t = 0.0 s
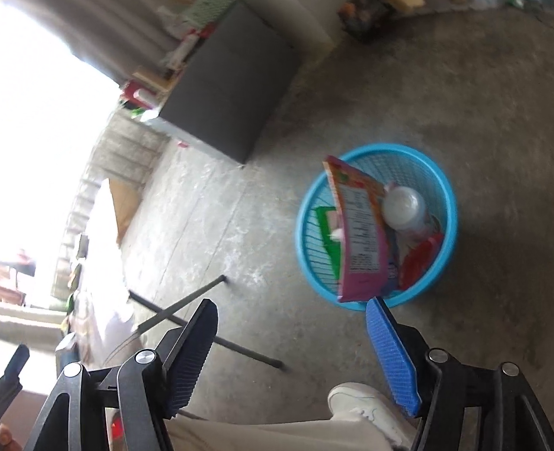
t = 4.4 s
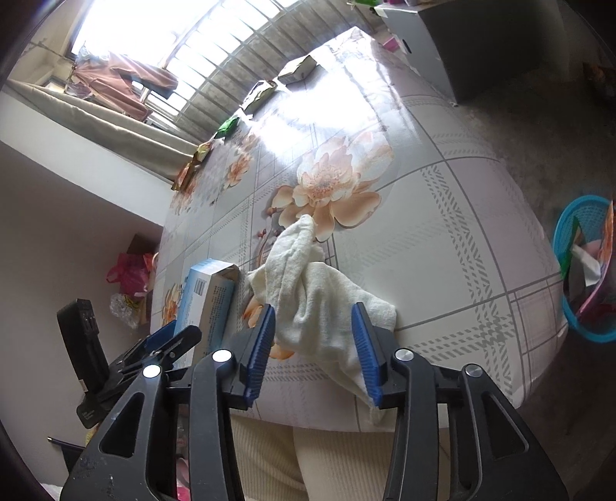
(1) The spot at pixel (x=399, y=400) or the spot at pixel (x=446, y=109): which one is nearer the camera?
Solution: the spot at pixel (x=399, y=400)
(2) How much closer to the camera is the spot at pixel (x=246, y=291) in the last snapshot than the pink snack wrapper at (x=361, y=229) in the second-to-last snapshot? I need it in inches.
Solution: 4.3 inches
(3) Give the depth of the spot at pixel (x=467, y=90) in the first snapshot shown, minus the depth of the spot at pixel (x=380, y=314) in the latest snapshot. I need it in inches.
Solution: 14.5 inches
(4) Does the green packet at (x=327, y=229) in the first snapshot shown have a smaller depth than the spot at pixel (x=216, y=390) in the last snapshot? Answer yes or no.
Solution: no
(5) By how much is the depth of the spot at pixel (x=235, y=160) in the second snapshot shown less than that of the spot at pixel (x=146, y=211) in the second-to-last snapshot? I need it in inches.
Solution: 55.0 inches
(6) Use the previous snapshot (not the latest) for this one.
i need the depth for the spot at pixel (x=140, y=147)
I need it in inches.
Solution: 78.2 inches
